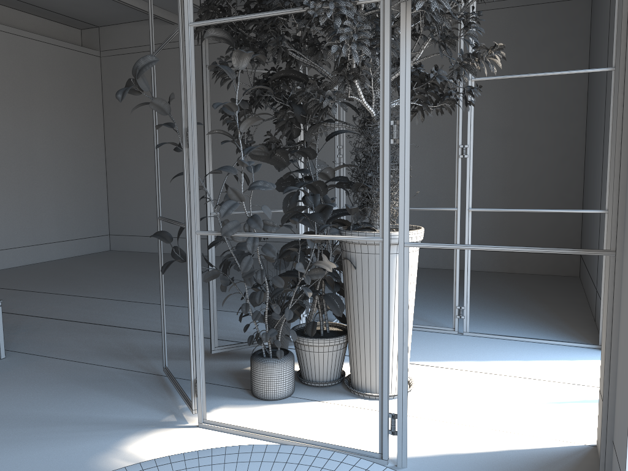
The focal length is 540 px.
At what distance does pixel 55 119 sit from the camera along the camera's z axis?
9582 mm

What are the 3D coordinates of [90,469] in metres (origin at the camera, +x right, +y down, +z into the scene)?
(-1.11, 1.16, 2.71)

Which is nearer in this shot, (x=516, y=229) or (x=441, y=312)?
(x=441, y=312)

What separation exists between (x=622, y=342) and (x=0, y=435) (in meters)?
3.21

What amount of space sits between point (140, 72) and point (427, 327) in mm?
3367

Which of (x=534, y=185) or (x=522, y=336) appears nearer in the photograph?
(x=522, y=336)

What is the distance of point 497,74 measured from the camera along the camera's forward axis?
306 inches

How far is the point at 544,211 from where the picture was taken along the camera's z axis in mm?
4552

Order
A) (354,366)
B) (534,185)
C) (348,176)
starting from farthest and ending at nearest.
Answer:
1. (348,176)
2. (534,185)
3. (354,366)

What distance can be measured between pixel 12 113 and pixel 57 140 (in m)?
0.95

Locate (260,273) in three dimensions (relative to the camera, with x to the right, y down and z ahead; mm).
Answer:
(-317, 226, 3208)

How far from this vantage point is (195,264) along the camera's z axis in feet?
9.99

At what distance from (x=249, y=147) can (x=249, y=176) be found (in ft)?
22.2

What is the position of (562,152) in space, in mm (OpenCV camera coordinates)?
(3446, -1154, 7554)

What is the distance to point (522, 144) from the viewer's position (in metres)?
7.74

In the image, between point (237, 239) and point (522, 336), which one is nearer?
point (237, 239)

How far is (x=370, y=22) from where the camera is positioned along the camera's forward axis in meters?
2.67

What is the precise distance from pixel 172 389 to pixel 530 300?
4295 millimetres

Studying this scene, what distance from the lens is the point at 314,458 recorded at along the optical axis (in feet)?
6.74

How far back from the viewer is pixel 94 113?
10397 mm

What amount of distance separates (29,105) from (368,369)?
814 centimetres

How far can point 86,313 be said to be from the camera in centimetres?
585

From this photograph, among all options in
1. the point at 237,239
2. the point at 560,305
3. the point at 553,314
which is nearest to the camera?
the point at 237,239
